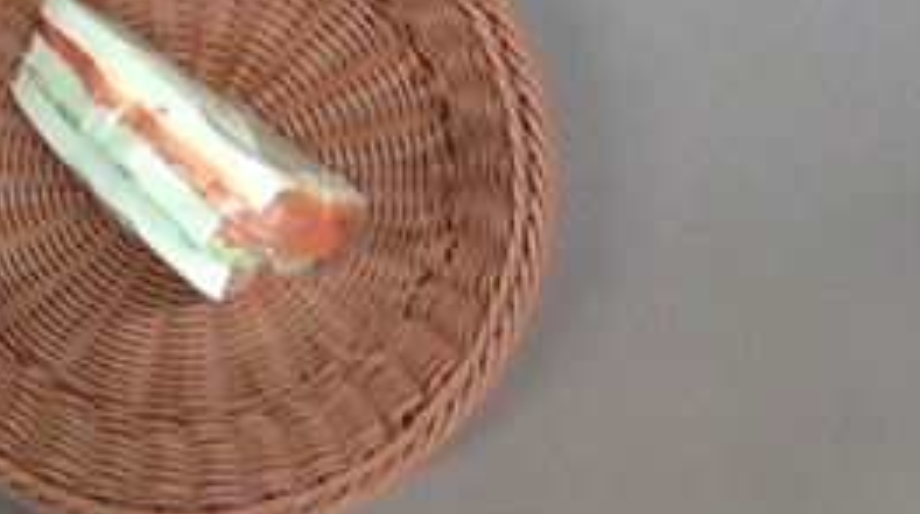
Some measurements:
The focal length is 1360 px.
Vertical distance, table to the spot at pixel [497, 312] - 5 cm.
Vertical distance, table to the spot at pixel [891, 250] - 0 cm.
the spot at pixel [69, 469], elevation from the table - 4 cm.
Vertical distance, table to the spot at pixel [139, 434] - 2 cm.
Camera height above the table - 58 cm.
